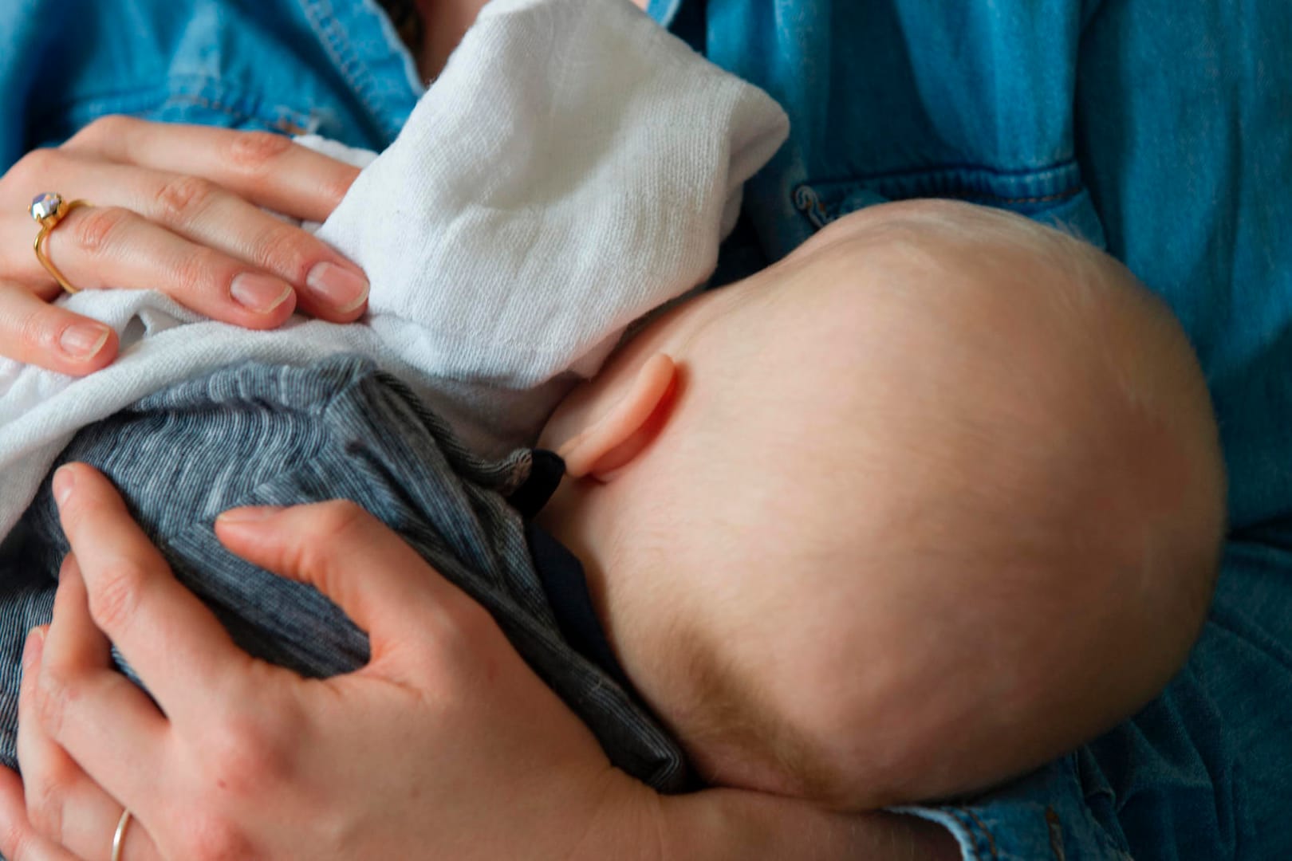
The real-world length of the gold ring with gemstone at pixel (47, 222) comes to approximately 2.1 centimetres.
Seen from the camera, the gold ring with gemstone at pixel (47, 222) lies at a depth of 26.5 centimetres.
